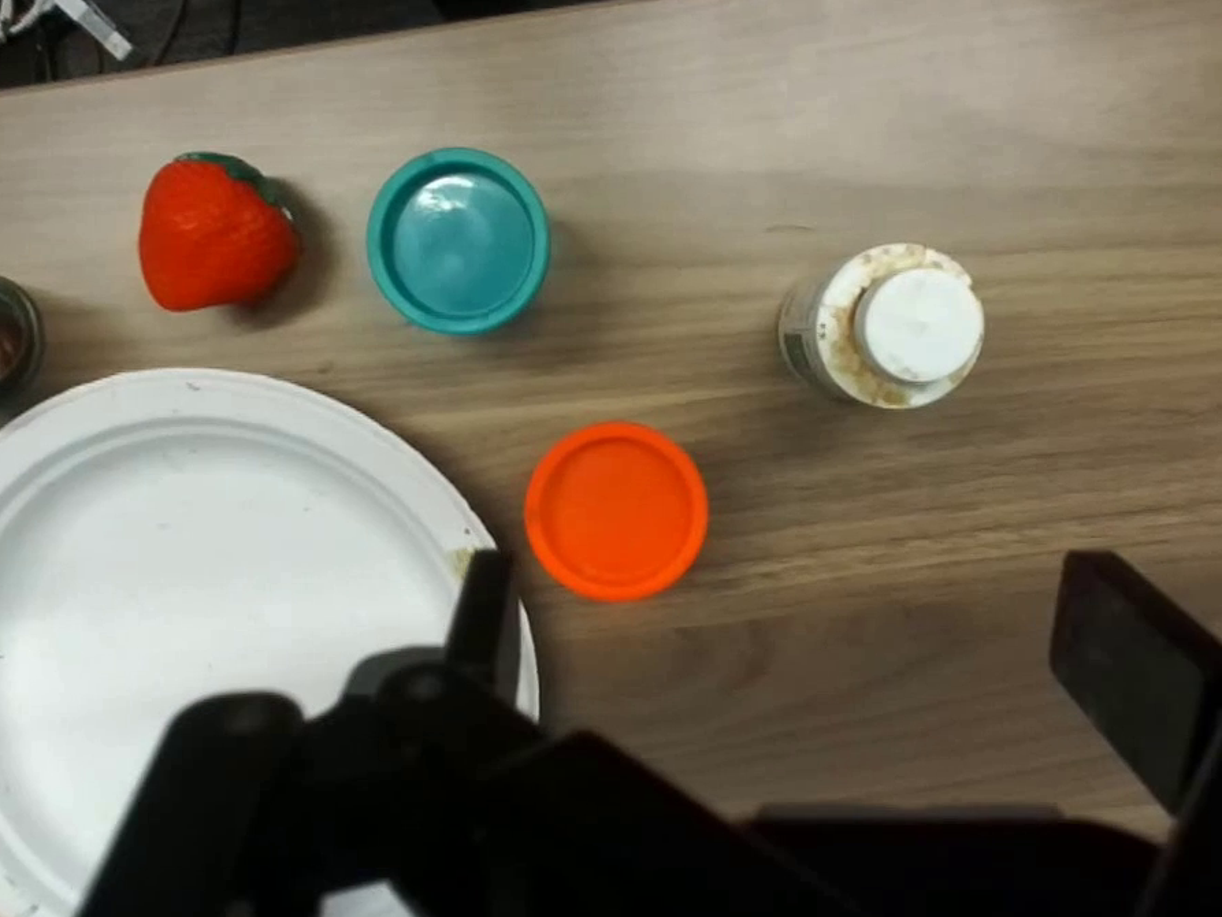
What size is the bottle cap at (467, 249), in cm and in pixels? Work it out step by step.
Actual size: about 5.1 cm
Endpoints: (393, 175), (525, 307)
Size in pixels = sqrt((525 - 393)^2 + (307 - 175)^2) = 187 px
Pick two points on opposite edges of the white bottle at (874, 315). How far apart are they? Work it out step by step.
Actual size: about 4.0 cm
Endpoints: (848, 262), (920, 405)
Size in pixels = sqrt((920 - 848)^2 + (405 - 262)^2) = 160 px
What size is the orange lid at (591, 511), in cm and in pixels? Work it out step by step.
Actual size: about 5.1 cm
Endpoints: (526, 511), (708, 511)
Size in pixels = 708 - 526 = 182 px
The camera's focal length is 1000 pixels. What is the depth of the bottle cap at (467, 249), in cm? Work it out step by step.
Distance from the camera = focal length * actual size / size in pixels = 1000 * 5.1 / 187 = 27.3 cm
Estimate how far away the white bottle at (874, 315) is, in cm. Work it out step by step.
Distance from the camera = focal length * actual size / size in pixels = 1000 * 4.0 / 160 = 25.0 cm
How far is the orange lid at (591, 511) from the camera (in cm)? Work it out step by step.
Distance from the camera = focal length * actual size / size in pixels = 1000 * 5.1 / 182 = 28.0 cm
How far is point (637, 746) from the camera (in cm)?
34.4
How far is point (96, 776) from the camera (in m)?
0.354
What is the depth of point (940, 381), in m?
0.247
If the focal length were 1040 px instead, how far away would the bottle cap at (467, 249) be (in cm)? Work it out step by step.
Distance from the camera = focal length * actual size / size in pixels = 1040 * 5.1 / 187 = 28.4 cm
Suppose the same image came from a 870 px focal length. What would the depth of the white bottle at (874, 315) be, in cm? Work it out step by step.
Distance from the camera = focal length * actual size / size in pixels = 870 * 4.0 / 160 = 21.8 cm
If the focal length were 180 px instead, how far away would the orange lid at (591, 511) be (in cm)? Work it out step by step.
Distance from the camera = focal length * actual size / size in pixels = 180 * 5.1 / 182 = 5.0 cm
